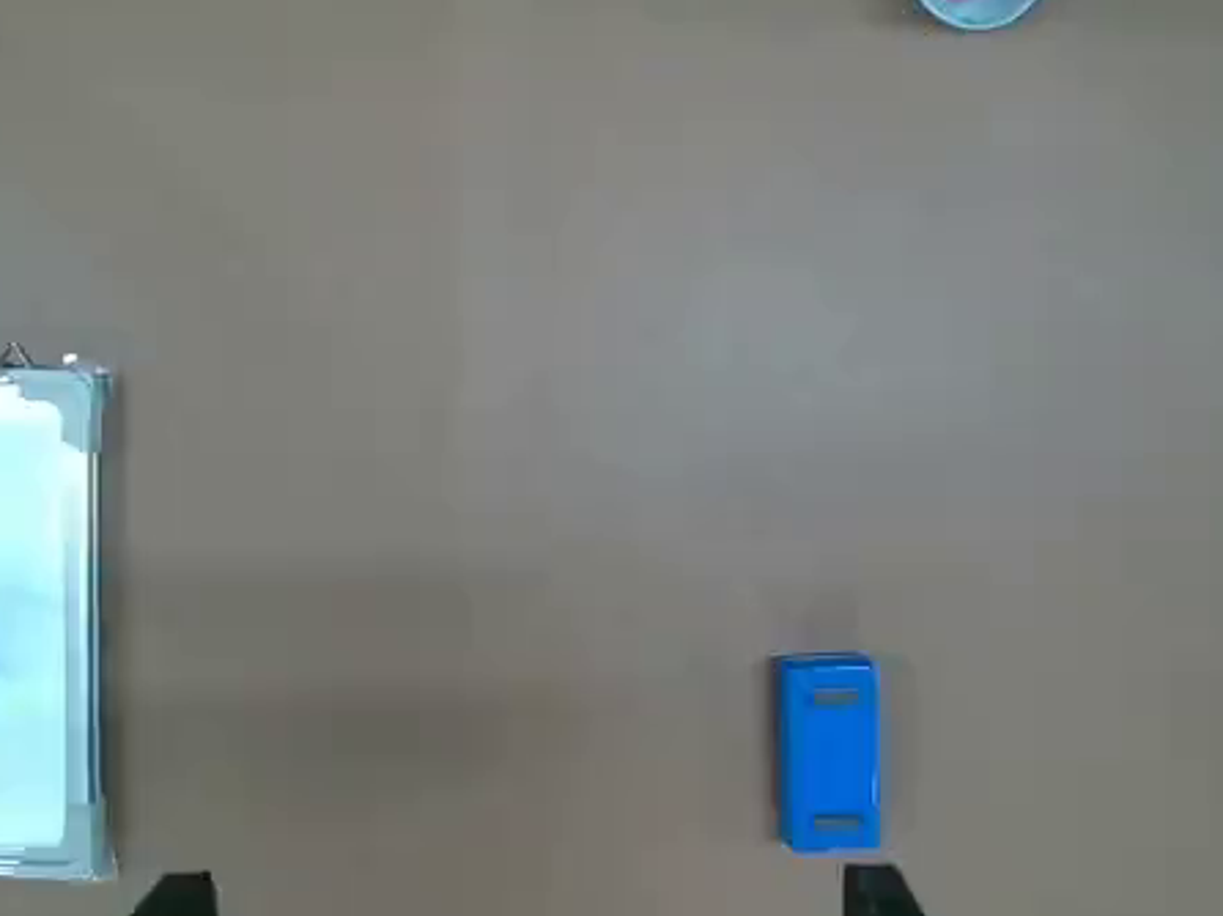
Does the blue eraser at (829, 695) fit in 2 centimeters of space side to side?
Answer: no
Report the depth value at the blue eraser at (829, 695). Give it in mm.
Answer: 595 millimeters
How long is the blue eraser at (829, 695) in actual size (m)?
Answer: 0.112 meters
